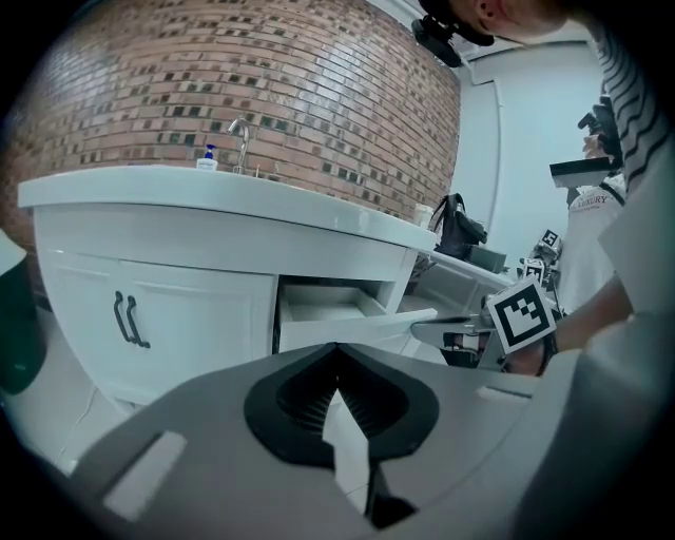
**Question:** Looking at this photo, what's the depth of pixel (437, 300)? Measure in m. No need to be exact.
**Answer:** Close to 1.05 meters.

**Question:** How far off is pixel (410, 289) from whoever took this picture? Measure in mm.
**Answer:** Estimated at 1109 millimeters.

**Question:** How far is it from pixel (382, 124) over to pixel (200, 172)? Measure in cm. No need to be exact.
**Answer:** The distance is about 92 centimeters.

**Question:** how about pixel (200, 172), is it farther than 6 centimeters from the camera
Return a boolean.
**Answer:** True

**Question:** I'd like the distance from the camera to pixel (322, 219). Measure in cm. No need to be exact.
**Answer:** Maybe 22 centimeters.

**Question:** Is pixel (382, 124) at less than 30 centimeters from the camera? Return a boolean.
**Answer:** False

